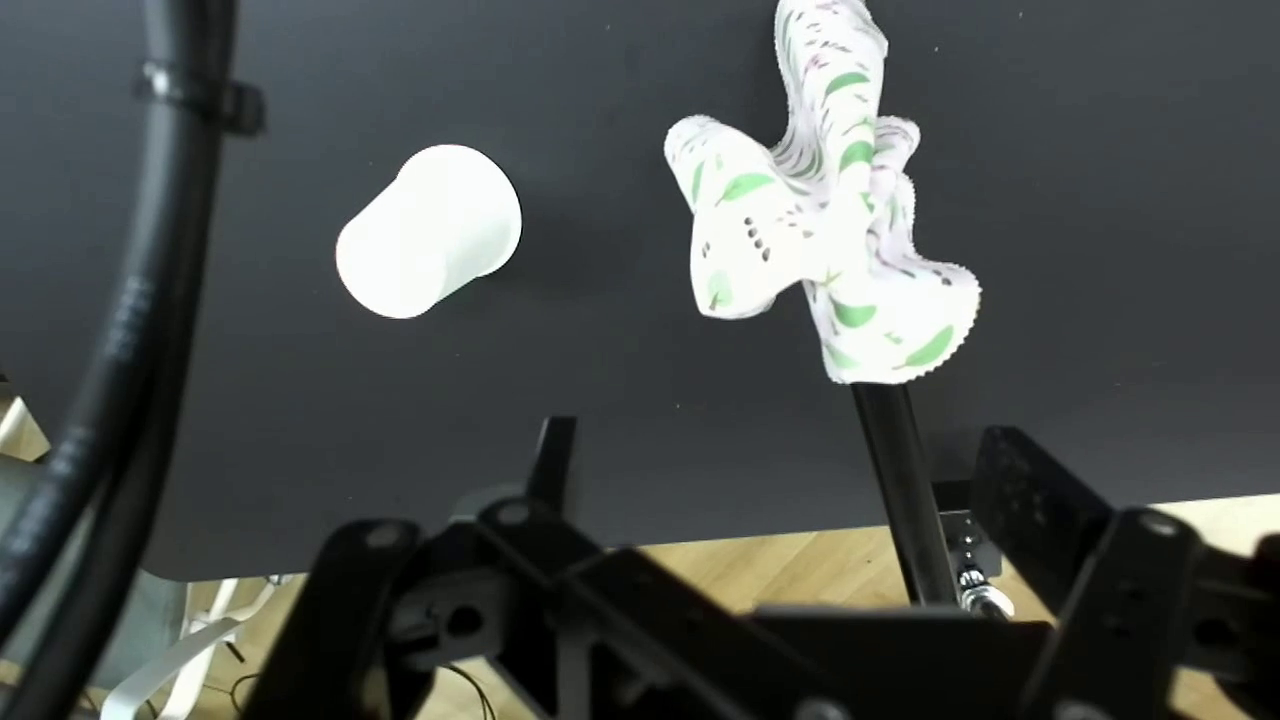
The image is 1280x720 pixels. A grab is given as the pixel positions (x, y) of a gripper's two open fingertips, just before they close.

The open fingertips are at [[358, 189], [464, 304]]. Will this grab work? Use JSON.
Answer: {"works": true}

